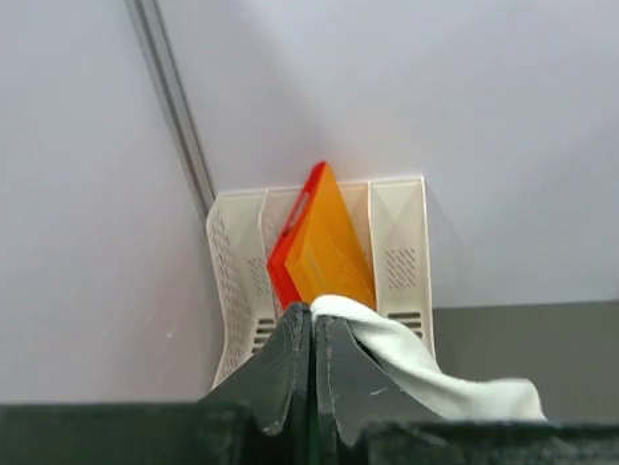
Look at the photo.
(1) the depth at the spot at pixel (262, 35)? Reply in plain English.
Solution: The spot at pixel (262, 35) appears at a camera distance of 68.4 cm.
(2) How far off is the spot at pixel (525, 279) from whoever took this picture? Reply in plain English.
Solution: The estimated depth of the spot at pixel (525, 279) from the camera is 87.8 cm.
(3) quick q: the spot at pixel (282, 43) under 40 cm from the cam? Reply YES or NO.
Solution: NO
(4) Measure the spot at pixel (350, 197) to the spot at pixel (328, 126), straight line. Reply in plain English.
Solution: The spot at pixel (350, 197) and the spot at pixel (328, 126) are 11.8 cm apart.
(5) Give the depth of the spot at pixel (350, 197) relative to the camera. Reply in plain English.
Solution: The spot at pixel (350, 197) has a depth from the camera of 81.0 cm.
(6) How far is the spot at pixel (512, 351) from me, looking through this camera? Reply in plain English.
Solution: The image puts the spot at pixel (512, 351) at a depth of 83.0 cm.
(7) Give me the range from the camera to the spot at pixel (328, 126). Reply in plain English.
Solution: Looking through the camera, the spot at pixel (328, 126) is about 75.2 cm away.
